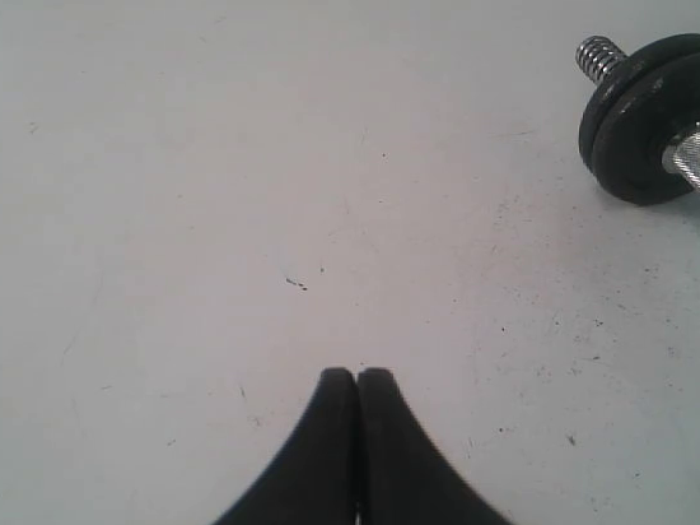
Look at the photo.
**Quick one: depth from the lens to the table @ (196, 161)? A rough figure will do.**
40 centimeters

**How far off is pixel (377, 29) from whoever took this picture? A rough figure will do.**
54 centimeters

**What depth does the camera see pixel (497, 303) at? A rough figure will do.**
31 centimeters

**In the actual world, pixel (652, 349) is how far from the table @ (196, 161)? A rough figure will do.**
28 centimeters

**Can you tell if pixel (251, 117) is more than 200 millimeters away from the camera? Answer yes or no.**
yes

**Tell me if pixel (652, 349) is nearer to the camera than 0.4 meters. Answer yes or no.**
yes

